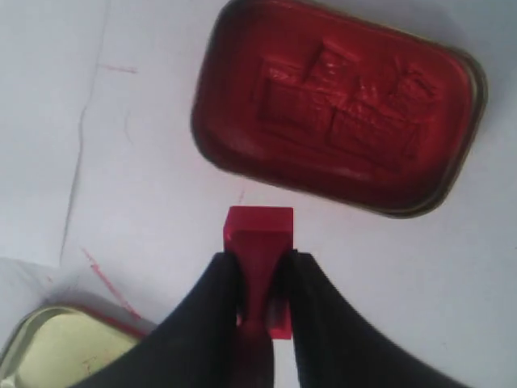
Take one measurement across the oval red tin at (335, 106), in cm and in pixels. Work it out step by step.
Physical size ≈ 13.6 cm
Edges: (203, 68), (469, 145)
Size in pixels = sqrt((469 - 203)^2 + (145 - 68)^2) = 277 px
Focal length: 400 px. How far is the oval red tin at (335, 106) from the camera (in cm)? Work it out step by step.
Depth = focal length * physical size / size in pixels = 400 * 13.6 / 277 = 19.6 cm
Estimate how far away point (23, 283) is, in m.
0.218
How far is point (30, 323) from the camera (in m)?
0.220
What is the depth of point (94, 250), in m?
0.216
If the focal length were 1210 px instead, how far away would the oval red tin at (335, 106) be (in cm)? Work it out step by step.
Depth = focal length * physical size / size in pixels = 1210 * 13.6 / 277 = 59.4 cm
